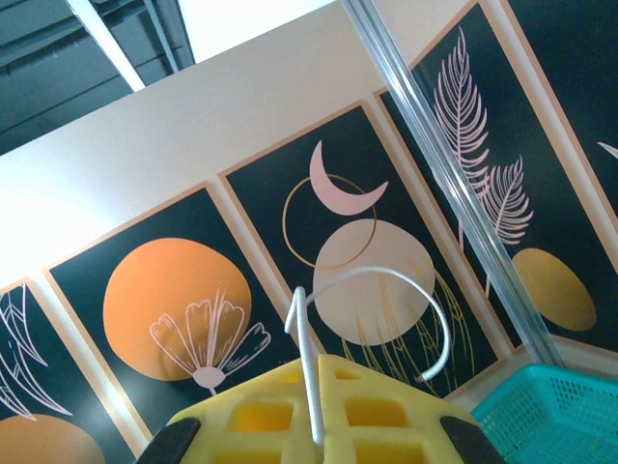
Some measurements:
Query: Which is closer to where the photo was taken from, the spot at pixel column 545, row 70 or the spot at pixel column 49, row 40?
Result: the spot at pixel column 545, row 70
Query: What's the length of the vector from the spot at pixel column 49, row 40 to the spot at pixel column 125, row 276 (centimetres)?
Result: about 224.1 cm
Query: What's the distance from my viewpoint to the spot at pixel column 125, row 276 (centimetres)?
Result: about 68.2 cm
Query: The spot at pixel column 126, row 257 is how far from the camera (centimetres)?
Result: about 68.2 cm
Query: Tell me which of the spot at pixel column 43, row 35 and the spot at pixel column 603, row 169 is more distant from the lens.
Result: the spot at pixel column 43, row 35
Query: Compute the norm of the vector from the spot at pixel column 43, row 35 to the spot at pixel column 603, row 169. Give it in centimetres.
Result: about 274.7 cm
Query: please estimate depth for the spot at pixel column 272, row 427
Give it in centimetres.
Result: about 7.4 cm
Query: Can you estimate how far the spot at pixel column 126, row 257 is from the spot at pixel column 545, row 70 (centimetres)?
Result: about 71.4 cm
